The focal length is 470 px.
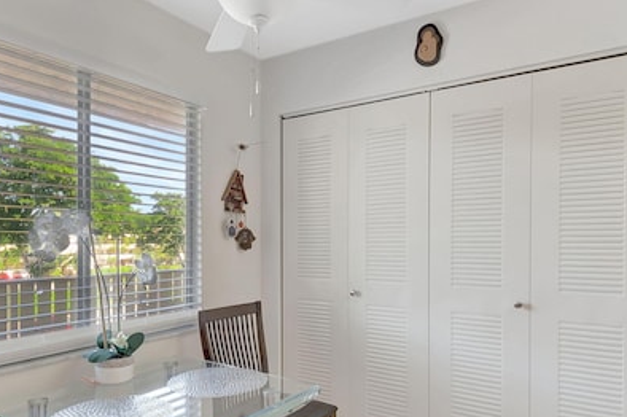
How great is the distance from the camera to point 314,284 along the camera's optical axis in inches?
111

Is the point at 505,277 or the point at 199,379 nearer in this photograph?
the point at 199,379

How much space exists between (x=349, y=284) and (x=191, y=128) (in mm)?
1242

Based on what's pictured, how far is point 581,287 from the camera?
2095 millimetres

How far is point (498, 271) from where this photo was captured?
2.27m

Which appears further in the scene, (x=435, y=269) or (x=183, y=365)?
(x=435, y=269)

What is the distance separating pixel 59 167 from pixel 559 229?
2157 millimetres

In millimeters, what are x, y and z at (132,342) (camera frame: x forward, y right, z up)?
(1822, -727, -542)

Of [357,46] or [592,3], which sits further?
[357,46]

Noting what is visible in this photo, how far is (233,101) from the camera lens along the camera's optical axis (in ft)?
9.34

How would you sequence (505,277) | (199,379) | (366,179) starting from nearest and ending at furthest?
(199,379), (505,277), (366,179)

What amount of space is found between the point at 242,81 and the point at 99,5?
1.01 meters

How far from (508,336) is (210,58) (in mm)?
2130

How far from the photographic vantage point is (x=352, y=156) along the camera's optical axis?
2.72m

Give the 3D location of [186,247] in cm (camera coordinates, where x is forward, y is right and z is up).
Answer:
(252, -69, -22)

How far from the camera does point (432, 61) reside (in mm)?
2461

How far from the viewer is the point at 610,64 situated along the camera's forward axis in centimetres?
210

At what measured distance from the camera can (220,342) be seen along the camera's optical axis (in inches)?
90.3

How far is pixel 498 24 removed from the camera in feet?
7.66

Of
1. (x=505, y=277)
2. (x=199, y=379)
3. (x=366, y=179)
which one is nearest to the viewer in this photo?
(x=199, y=379)

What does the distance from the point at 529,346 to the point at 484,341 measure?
0.63ft

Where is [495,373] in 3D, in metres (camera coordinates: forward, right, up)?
(2.26, 0.86, -0.79)

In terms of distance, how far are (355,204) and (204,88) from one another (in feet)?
3.49
